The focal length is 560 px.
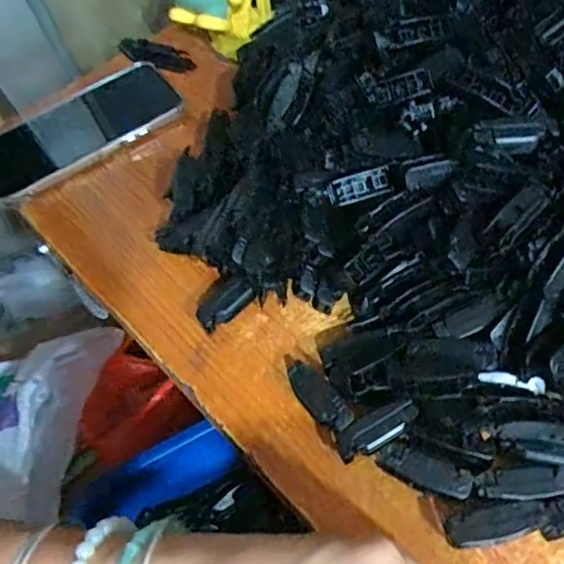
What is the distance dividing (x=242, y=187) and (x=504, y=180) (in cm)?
17.3

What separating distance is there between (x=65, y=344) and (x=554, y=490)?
2.702 ft

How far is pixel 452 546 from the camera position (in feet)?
0.93

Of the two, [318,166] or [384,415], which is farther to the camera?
[318,166]

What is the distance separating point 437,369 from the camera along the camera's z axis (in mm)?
310

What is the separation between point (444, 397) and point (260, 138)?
0.21 meters

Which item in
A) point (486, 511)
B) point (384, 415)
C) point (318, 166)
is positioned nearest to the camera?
point (486, 511)

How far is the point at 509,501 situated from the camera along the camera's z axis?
0.28 metres

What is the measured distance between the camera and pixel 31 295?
3.584 feet

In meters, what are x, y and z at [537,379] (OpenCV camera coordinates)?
(0.141, 0.054, 0.297)

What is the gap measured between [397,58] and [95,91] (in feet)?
0.95

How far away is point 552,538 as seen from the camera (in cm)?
27.9

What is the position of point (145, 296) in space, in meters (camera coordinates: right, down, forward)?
(-0.092, 0.009, 0.396)

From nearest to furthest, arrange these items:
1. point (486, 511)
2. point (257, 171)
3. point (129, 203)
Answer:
point (486, 511), point (257, 171), point (129, 203)

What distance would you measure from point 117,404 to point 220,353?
0.58 meters

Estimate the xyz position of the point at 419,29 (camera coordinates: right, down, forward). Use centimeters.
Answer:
(9.5, -17.4, 36.7)

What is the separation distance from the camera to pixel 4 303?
1.10m

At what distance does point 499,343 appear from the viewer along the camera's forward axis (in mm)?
302

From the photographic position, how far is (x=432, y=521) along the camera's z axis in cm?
29.5

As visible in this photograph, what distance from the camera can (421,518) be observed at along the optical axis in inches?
11.68

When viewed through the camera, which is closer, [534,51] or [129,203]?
[534,51]

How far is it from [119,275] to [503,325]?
26.5cm

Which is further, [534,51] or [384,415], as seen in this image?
[534,51]
